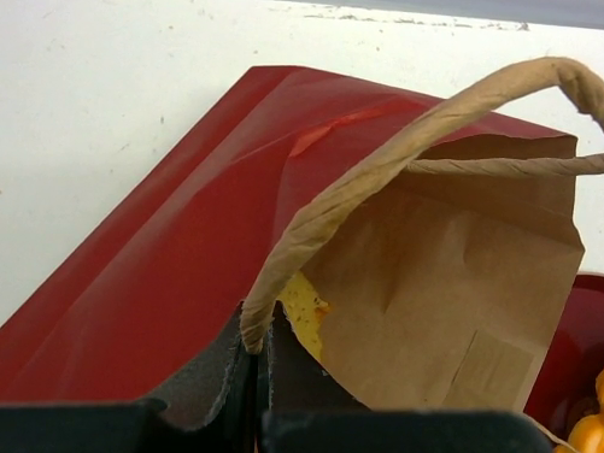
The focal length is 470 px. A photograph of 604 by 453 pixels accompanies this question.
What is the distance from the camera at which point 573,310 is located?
46.0cm

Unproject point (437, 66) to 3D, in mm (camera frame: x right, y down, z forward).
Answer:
(156, -185, 546)

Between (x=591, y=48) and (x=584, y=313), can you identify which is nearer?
(x=584, y=313)

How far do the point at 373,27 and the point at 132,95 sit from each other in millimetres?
285

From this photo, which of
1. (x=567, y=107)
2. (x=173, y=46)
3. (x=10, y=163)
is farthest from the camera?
(x=567, y=107)

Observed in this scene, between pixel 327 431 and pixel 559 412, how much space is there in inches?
19.15

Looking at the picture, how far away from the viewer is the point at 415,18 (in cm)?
56.4

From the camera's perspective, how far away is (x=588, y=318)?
1.513ft

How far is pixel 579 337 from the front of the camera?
453 millimetres

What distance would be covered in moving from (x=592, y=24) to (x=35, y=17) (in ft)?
2.209

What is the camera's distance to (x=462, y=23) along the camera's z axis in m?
0.576

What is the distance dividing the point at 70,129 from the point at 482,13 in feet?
1.646

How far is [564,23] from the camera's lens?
2.002 ft

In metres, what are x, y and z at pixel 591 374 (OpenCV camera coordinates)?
(0.275, 0.141, 0.447)

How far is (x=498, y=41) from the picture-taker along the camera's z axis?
577 mm

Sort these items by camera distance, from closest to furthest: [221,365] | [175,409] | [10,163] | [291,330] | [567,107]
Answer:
[175,409] < [221,365] < [291,330] < [10,163] < [567,107]

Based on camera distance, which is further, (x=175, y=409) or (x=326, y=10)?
(x=326, y=10)

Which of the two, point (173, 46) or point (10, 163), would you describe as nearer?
point (10, 163)

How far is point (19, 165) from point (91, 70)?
11.8 centimetres

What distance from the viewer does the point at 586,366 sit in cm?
44.7

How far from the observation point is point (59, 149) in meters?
0.428

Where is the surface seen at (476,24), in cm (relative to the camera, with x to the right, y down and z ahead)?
(21.6, -24.9, 58.0)

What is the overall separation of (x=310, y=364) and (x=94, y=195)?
15.07 inches
